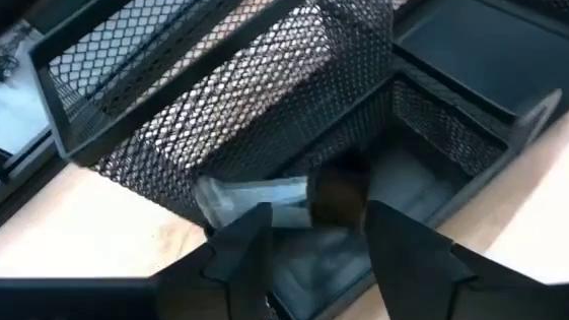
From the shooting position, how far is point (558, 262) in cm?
11.8

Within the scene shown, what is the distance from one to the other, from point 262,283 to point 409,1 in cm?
19.0

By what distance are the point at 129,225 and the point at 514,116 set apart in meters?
0.190

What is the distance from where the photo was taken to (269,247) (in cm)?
9.7

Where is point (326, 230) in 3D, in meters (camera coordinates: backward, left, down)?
(-0.151, -0.019, 0.032)

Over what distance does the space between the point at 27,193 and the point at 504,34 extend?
0.305 metres

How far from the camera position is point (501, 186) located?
0.447 ft

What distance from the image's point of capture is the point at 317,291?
0.140m

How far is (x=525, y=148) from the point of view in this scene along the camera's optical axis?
0.139 meters

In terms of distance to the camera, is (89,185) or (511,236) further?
(89,185)

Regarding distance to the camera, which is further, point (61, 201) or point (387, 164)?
point (61, 201)

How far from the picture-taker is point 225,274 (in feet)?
0.201

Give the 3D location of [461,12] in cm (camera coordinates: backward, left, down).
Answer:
(-18.3, -10.1, -8.4)

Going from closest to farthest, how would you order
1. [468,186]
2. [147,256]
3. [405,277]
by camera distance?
1. [405,277]
2. [468,186]
3. [147,256]

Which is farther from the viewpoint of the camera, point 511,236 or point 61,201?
point 61,201

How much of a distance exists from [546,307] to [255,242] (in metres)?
0.055

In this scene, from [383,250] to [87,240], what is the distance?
6.97 inches

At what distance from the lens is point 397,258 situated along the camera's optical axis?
81mm

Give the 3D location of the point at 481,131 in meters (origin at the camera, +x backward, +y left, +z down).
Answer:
(-0.118, -0.072, -0.010)

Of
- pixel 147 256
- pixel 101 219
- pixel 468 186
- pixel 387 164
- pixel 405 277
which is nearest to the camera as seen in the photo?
pixel 405 277

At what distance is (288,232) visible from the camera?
156 mm

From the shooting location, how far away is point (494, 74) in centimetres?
16.0
